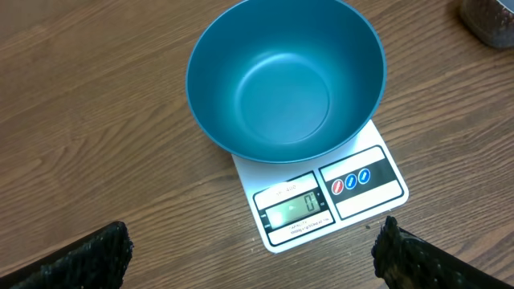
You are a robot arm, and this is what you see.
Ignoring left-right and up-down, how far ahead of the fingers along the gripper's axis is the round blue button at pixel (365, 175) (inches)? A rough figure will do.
Something like 6 in.
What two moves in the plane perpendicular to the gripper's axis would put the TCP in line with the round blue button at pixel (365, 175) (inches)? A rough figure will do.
It's 4 in to the right and 3 in down in the gripper's frame.
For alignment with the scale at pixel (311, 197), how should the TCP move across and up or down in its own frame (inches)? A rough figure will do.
The in-plane displacement from the gripper axis to the scale at pixel (311, 197) amounts to 2 in to the right and 4 in down.
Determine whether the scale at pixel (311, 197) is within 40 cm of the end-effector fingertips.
Yes.
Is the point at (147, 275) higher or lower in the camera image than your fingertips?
In the camera image, the point at (147, 275) appears lower than the fingertips.
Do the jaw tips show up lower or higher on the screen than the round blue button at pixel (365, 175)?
In the 2D image, the jaw tips appear lower than the round blue button at pixel (365, 175).
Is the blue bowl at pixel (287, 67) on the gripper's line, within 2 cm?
No.
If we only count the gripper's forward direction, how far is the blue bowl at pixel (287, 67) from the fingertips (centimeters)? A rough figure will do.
Around 23 cm to go.
